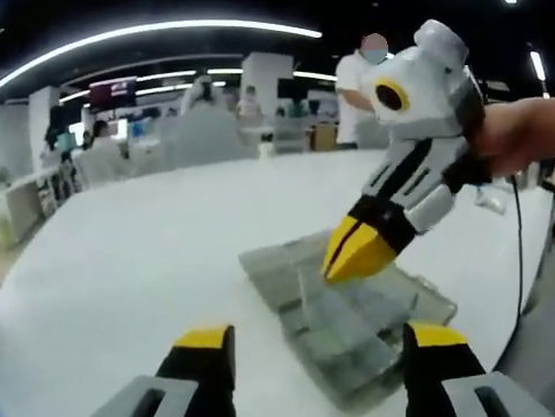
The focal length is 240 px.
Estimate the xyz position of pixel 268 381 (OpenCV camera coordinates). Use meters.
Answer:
(-0.015, 0.168, 0.196)

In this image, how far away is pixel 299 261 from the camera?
0.345 metres

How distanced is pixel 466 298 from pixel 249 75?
16.829ft

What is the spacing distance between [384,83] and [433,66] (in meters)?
0.037

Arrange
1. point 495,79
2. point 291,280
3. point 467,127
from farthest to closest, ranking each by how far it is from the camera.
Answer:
point 495,79 → point 291,280 → point 467,127

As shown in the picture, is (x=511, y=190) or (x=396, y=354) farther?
(x=511, y=190)

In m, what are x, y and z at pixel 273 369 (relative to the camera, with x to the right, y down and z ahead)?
(-0.010, 0.163, 0.209)

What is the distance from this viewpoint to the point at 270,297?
26.3cm

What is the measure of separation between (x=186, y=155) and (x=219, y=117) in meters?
0.278

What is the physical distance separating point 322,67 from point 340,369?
522.0cm

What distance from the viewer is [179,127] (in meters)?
1.129

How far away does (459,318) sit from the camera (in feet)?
0.755

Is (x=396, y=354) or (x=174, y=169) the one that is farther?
(x=174, y=169)

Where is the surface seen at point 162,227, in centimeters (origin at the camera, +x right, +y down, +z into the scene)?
(-26.7, 4.1, 51.8)

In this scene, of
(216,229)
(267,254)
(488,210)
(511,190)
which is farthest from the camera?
(511,190)

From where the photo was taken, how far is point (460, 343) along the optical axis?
6.5 centimetres

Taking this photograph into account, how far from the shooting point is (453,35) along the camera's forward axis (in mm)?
100

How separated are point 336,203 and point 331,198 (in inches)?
1.82

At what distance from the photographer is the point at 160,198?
705mm

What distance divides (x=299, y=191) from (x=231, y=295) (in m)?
0.444

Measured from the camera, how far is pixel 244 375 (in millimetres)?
203

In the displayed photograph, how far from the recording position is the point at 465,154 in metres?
0.118
